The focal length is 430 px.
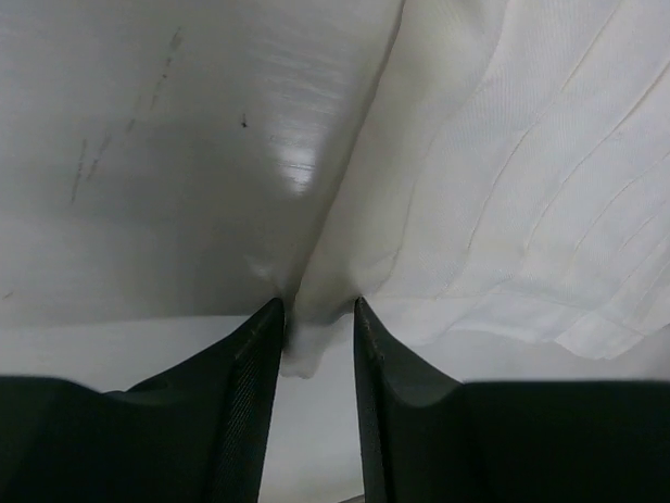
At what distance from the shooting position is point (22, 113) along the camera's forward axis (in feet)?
0.26

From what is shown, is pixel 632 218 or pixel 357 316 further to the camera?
pixel 632 218

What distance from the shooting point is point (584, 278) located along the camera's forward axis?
0.23m

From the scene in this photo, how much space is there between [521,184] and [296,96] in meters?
0.10

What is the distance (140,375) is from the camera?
0.14 metres

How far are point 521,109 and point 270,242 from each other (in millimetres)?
87

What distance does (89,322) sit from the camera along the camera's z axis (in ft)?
0.39

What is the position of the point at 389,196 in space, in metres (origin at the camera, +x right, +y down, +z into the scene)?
(0.016, -0.017, 0.130)

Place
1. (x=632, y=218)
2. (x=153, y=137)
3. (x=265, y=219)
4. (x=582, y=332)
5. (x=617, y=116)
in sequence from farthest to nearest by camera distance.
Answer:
1. (x=582, y=332)
2. (x=632, y=218)
3. (x=617, y=116)
4. (x=265, y=219)
5. (x=153, y=137)

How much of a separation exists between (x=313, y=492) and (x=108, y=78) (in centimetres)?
29.0

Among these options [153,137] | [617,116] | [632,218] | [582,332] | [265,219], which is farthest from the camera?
[582,332]

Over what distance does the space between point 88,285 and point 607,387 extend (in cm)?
11.6

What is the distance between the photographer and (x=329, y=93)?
10.3cm

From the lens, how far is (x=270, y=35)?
0.291 feet

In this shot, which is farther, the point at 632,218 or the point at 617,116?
the point at 632,218

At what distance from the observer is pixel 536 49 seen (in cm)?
11.8

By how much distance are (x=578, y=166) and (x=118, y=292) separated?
0.17m

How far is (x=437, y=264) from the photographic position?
0.16 metres

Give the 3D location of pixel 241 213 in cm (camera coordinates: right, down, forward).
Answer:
(-2.5, -1.0, 11.5)

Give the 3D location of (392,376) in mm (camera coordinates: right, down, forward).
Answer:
(11, 24, 80)

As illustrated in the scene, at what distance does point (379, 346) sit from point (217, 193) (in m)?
0.06

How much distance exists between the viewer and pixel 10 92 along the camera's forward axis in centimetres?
7.8

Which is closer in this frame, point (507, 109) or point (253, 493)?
point (253, 493)
